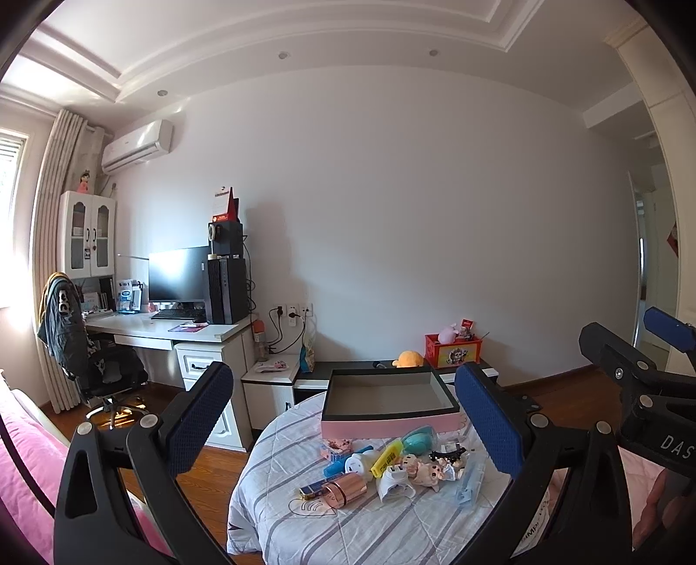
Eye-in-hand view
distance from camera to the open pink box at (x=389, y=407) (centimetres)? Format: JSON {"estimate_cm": 58.9}
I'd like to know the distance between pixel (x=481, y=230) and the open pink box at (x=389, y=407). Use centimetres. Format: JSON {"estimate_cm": 151.6}
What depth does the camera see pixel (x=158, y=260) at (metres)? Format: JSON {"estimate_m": 1.571}
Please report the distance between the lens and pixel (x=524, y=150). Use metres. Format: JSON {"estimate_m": 1.577}
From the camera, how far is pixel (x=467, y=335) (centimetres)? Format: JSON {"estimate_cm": 158.8}
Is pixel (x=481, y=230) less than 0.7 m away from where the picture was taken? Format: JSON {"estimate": false}
